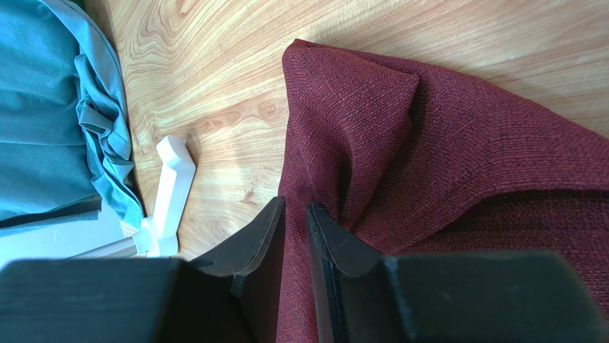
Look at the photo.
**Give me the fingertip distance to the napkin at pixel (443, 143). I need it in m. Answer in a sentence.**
The napkin at pixel (443, 143) is 0.071 meters away.

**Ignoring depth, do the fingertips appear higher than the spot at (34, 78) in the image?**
No.

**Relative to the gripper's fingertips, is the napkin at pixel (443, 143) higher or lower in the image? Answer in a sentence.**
The napkin at pixel (443, 143) is higher in the image.

